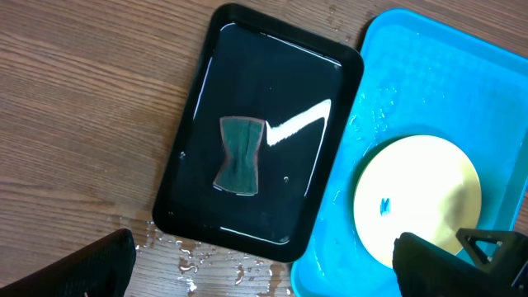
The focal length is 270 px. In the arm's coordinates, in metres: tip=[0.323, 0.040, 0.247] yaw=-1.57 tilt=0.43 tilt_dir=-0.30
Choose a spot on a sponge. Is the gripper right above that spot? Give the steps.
Sponge: pixel (240, 155)
Spot straight below the gripper: (238, 168)
Error right in the image ≈ 0.002 m
Error up in the image ≈ 0.015 m
Image right, in the arm's axes = (cos(yaw), sin(yaw)) = (cos(-1.57), sin(-1.57)) = (0.001, -1.000)
Image up, in the arm's axes = (-sin(yaw), cos(yaw)) = (1.000, 0.001)
Move = error right × image right + error up × image up = 0.002 × (0.001, -1.000) + 0.015 × (1.000, 0.001) = (0.015, -0.002) m
Target = tip + move = (0.323, 0.040) + (0.015, -0.002) = (0.338, 0.038) m
Length of the move = √(0.015² + (-0.002)²) = 0.015 m
Lined up (within 0.02 m)? 0.015 < 0.02, so yes
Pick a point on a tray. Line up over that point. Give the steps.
Tray: pixel (429, 49)
Spot straight below the gripper: (238, 168)
Error right in the image ≈ 0.261 m
Error up in the image ≈ 0.161 m
Image right, in the arm's axes = (cos(yaw), sin(yaw)) = (cos(-1.57), sin(-1.57)) = (0.001, -1.000)
Image up, in the arm's axes = (-sin(yaw), cos(yaw)) = (1.000, 0.001)
Move = error right × image right + error up × image up = 0.261 × (0.001, -1.000) + 0.161 × (1.000, 0.001) = (0.161, -0.261) m
Target = tip + move = (0.323, 0.040) + (0.161, -0.261) = (0.484, -0.221) m
Length of the move = √(0.161² + (-0.261)²) = 0.307 m
Lined up already (within 0.02 m)? 0.307 ≥ 0.02, so no
